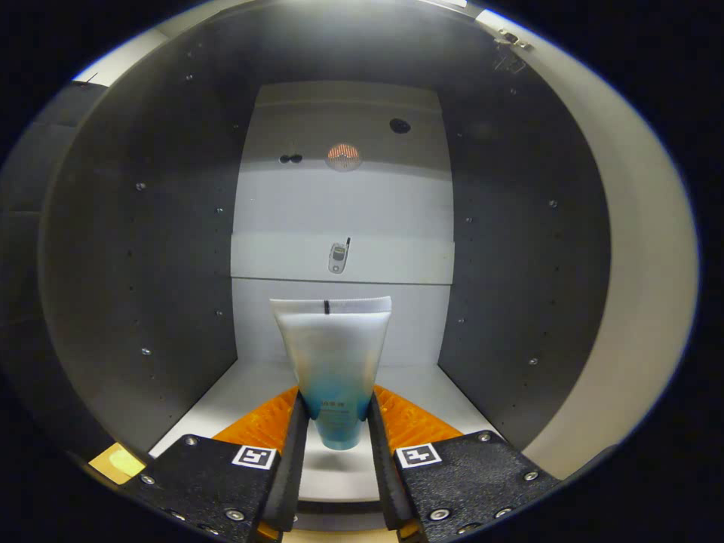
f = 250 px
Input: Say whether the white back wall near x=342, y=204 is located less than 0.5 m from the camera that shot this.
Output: Yes.
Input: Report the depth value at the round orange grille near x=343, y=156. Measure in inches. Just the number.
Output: 13.3
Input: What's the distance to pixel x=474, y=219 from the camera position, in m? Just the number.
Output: 0.295
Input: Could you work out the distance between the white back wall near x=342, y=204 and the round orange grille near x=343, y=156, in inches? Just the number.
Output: 3.6
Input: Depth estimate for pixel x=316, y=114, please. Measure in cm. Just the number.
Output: 33.0
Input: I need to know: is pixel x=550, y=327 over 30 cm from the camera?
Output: No.
